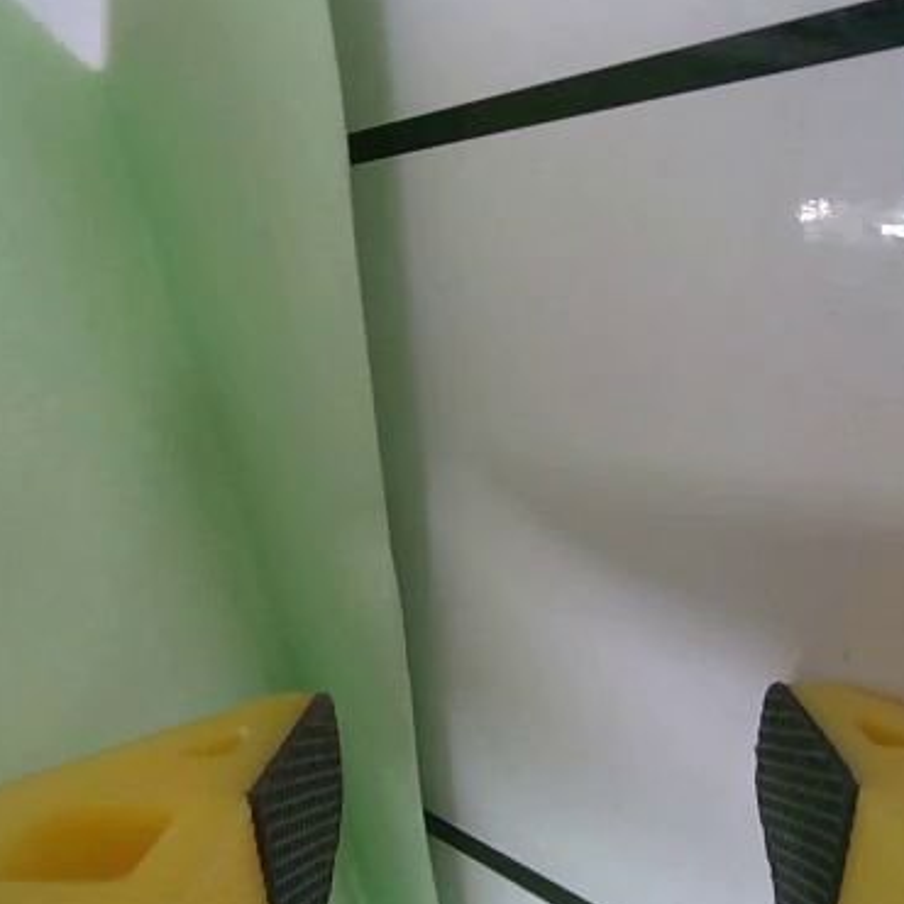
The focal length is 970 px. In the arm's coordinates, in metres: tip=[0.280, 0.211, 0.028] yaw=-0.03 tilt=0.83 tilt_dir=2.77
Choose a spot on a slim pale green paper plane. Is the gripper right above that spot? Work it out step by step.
Slim pale green paper plane: at (67, 484)
Spot straight below the gripper: (666, 673)
Error right in the picture ≈ -0.093 m
Error up in the picture ≈ 0.008 m
Picture right, in the arm's axes = (cos(yaw), sin(yaw)) = (cos(-0.03), sin(-0.03)) = (1.000, -0.030)
Picture up, in the arm's axes = (-sin(yaw), cos(yaw)) = (0.030, 1.000)
Move = error right × picture right + error up × picture up = -0.093 × (1.000, -0.030) + 0.008 × (0.030, 1.000) = (-0.093, 0.011) m
Target = tip + move = (0.280, 0.211) + (-0.093, 0.011) = (0.187, 0.222) m
Length of the move = √((-0.093)² + 0.011²) = 0.094 m
Lined up (within 0.02 m)? 0.094 ≥ 0.02, so no
